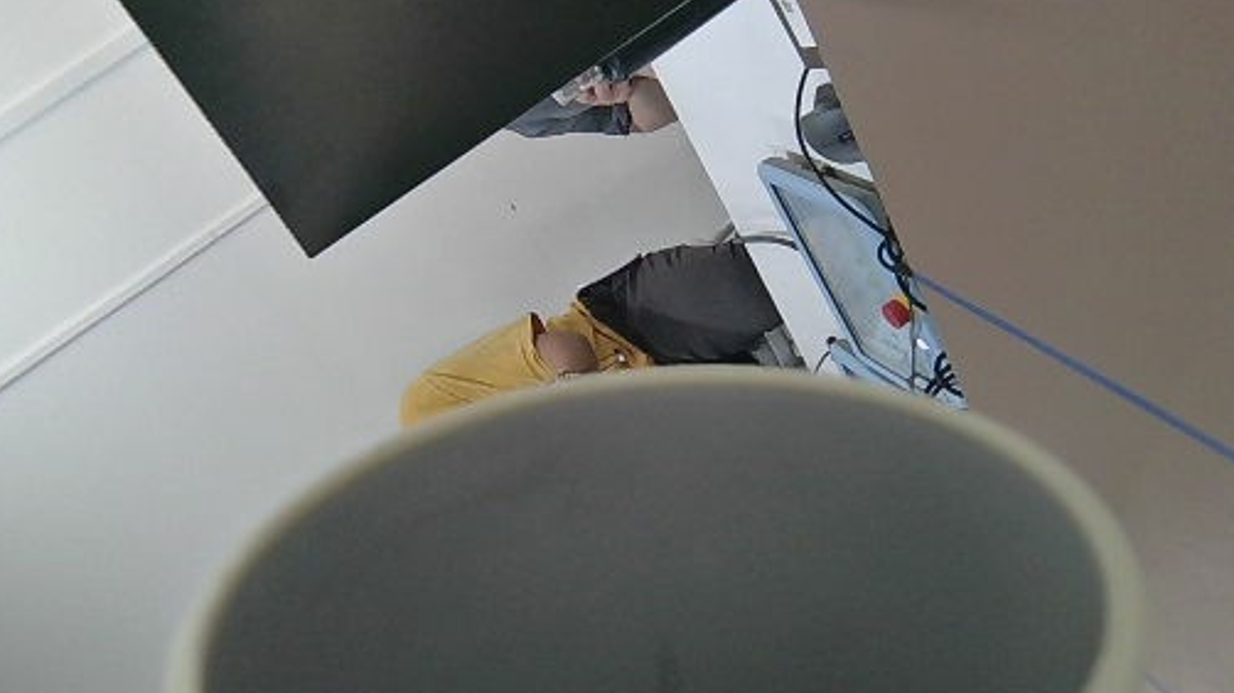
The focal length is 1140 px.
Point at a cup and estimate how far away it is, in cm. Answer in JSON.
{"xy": [711, 645], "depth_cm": 14.6}
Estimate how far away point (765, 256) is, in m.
1.578
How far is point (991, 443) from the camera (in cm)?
12.1
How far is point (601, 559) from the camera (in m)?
0.144
